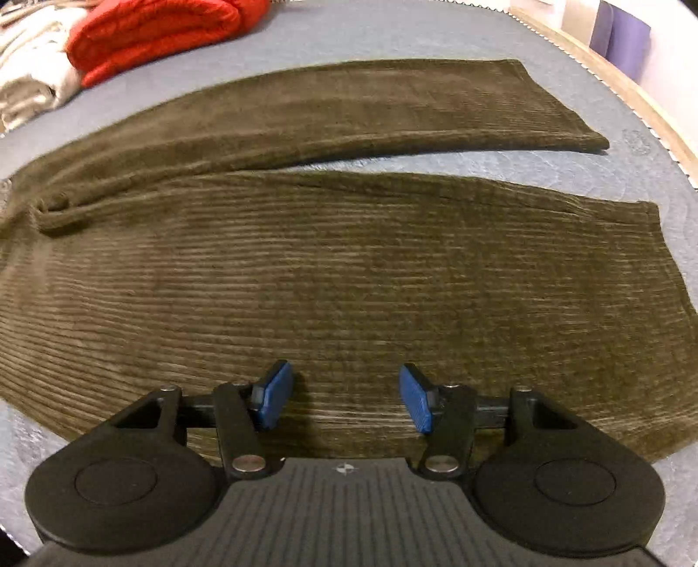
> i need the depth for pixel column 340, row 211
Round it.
25 cm
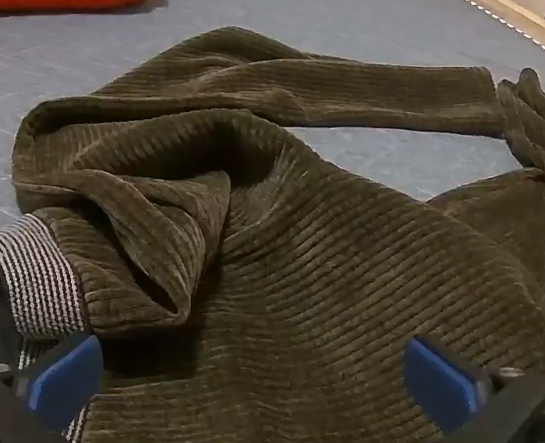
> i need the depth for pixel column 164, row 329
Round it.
27 cm
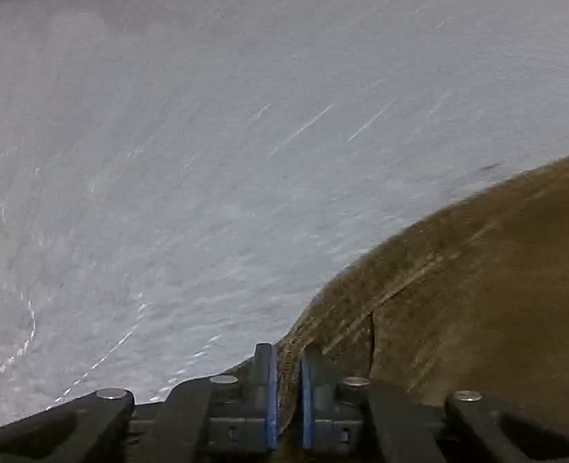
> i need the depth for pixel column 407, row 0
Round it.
55 cm
